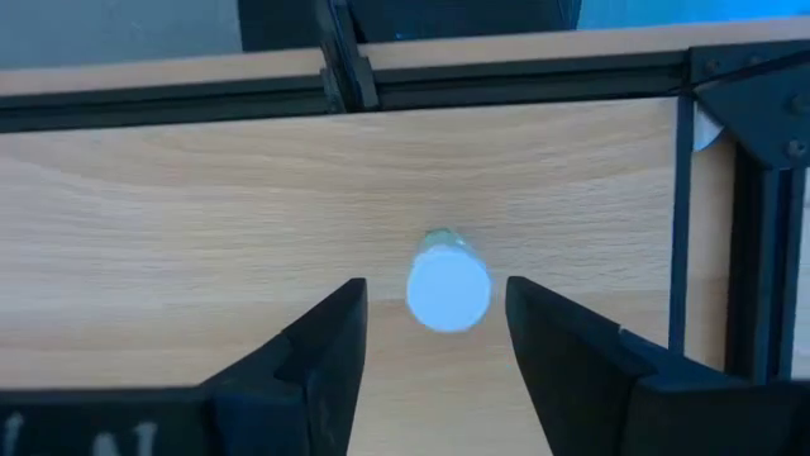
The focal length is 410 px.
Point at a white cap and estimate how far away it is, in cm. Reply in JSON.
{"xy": [448, 290], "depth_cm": 12.7}
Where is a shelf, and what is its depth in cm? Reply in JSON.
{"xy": [190, 217], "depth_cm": 19.1}
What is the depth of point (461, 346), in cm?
19.0
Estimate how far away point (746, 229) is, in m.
0.209
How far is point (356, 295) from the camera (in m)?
0.092
